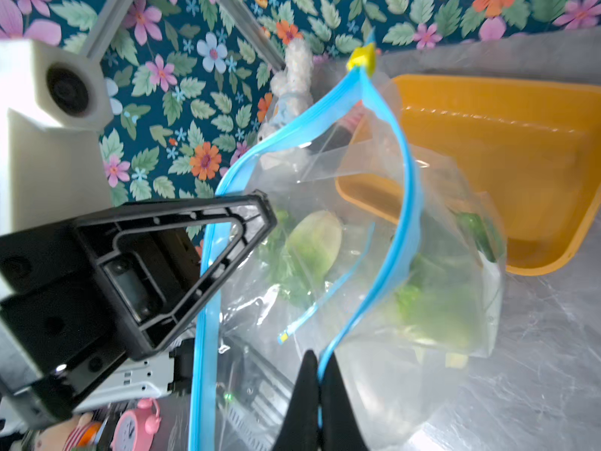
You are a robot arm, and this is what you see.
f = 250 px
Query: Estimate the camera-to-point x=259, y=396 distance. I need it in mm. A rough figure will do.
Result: 509
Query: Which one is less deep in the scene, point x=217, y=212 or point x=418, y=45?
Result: point x=217, y=212
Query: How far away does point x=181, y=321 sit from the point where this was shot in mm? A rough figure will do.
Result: 119
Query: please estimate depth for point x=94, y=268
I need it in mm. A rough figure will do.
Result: 109
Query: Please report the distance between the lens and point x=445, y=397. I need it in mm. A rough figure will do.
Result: 350
